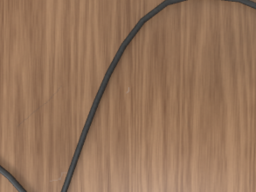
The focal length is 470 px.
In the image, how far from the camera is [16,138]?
0.799 ft

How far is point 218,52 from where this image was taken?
9.23 inches

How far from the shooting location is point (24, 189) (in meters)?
0.24

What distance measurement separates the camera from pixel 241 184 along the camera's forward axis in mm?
232

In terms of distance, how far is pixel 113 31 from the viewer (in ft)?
0.79

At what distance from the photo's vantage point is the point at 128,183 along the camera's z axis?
0.24 m

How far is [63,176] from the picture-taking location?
0.24 m
